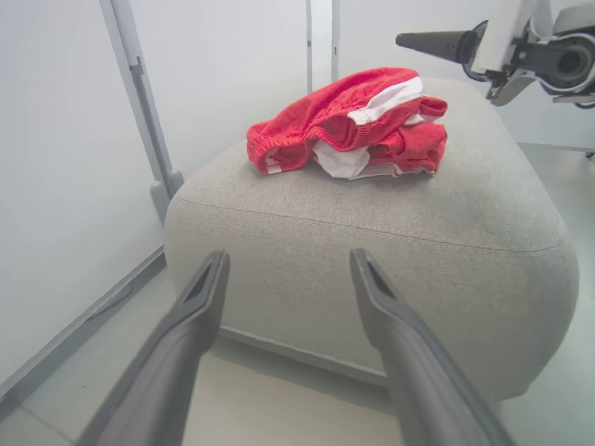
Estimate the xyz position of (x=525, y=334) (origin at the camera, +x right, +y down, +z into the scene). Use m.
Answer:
(0.246, 0.120, 0.314)

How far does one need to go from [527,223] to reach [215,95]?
85.9 centimetres

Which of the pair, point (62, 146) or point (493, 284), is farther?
point (62, 146)

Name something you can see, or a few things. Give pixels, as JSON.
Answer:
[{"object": "grey fabric seat", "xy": [370, 244]}]

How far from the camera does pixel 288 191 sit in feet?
1.327

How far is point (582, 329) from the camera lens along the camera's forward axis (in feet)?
1.935

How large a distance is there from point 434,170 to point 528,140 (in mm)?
1250

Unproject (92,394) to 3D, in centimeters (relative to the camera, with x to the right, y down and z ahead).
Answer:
(-38.0, 31.9, 53.0)

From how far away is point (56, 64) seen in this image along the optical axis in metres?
0.501

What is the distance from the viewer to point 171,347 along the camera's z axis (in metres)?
0.069

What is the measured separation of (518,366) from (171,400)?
41.7cm

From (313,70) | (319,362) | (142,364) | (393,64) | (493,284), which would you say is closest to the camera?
(142,364)

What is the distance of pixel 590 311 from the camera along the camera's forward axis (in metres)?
0.627

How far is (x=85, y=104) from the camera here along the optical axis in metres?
0.561

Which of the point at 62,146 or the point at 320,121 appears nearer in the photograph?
the point at 320,121

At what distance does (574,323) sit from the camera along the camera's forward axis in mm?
605

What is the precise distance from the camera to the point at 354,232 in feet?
1.159

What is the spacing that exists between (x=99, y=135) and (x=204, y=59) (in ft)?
1.285
